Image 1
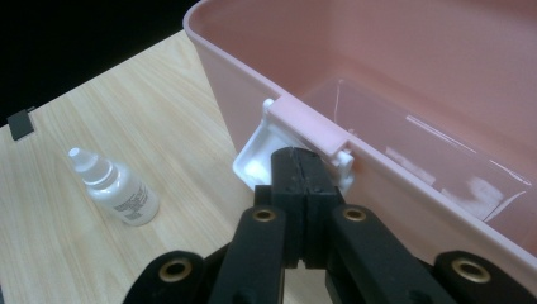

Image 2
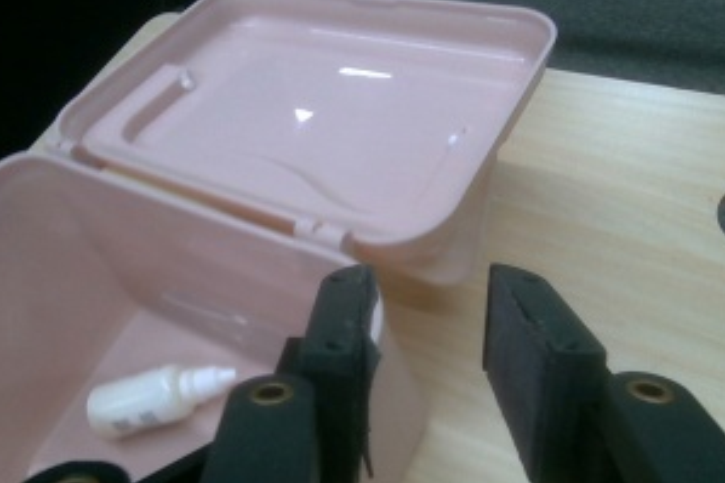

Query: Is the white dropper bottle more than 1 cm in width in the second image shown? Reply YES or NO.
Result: YES
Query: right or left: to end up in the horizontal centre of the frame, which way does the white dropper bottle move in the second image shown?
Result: Right
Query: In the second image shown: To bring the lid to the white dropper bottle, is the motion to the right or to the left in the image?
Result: Left
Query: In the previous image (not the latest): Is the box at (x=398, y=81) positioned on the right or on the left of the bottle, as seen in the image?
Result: Right
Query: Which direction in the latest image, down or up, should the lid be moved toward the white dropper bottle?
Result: Down
